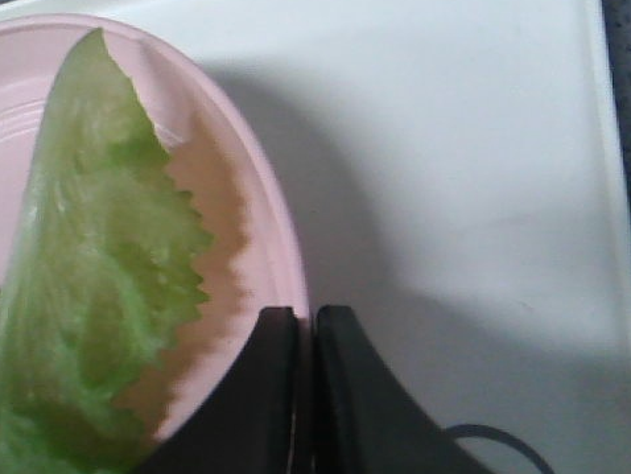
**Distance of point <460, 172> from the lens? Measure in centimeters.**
It's roughly 17.7 cm from the lens.

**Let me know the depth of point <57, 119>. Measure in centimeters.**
14.3 cm or so.

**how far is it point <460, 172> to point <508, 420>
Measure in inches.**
Somewhere around 2.5 in.

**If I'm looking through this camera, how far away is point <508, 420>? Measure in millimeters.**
Roughly 154 mm.

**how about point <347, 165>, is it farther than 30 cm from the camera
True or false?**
false

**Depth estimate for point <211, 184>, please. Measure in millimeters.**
Roughly 151 mm from the viewpoint.

